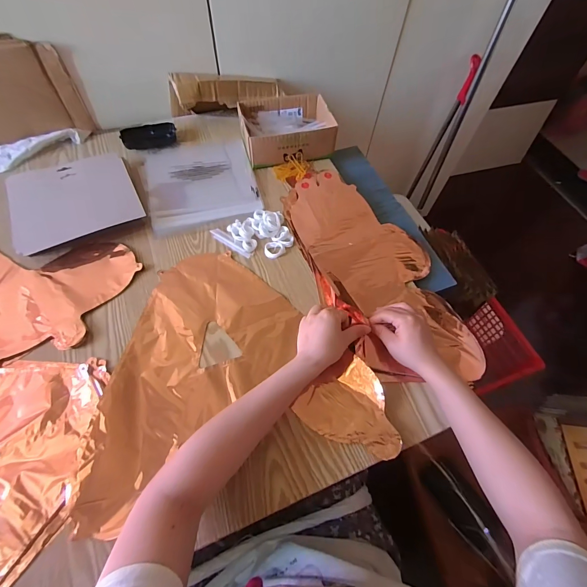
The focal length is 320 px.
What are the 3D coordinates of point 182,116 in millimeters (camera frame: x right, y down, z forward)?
(-254, -408, 741)

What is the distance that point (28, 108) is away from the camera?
2.125 ft

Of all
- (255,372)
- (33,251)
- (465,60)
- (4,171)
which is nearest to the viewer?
(255,372)

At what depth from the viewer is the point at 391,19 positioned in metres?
0.77

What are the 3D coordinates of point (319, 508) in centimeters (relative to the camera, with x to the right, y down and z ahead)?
(4.3, 35.0, 52.4)

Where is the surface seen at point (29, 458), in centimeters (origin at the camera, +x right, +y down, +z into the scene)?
(-32.7, 20.5, 39.8)

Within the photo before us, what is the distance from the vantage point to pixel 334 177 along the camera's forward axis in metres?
0.65

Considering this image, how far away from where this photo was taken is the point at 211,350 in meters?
0.48

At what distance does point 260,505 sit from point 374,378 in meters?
0.21

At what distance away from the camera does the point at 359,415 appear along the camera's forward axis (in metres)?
0.43

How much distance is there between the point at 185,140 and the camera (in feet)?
2.35

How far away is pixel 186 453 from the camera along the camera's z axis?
0.34 meters

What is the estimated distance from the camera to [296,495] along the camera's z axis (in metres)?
0.40

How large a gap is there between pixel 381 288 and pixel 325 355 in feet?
0.59

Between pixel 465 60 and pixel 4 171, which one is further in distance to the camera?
pixel 465 60

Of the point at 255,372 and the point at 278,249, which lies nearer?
the point at 255,372

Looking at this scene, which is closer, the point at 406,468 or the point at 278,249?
the point at 278,249

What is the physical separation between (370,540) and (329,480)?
20.6cm

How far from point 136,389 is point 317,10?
0.83 metres

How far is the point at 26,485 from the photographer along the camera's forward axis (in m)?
0.38

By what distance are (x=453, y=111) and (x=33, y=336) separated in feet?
4.04

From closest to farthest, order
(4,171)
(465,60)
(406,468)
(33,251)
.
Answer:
1. (33,251)
2. (4,171)
3. (406,468)
4. (465,60)

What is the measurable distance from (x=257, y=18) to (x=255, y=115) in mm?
190
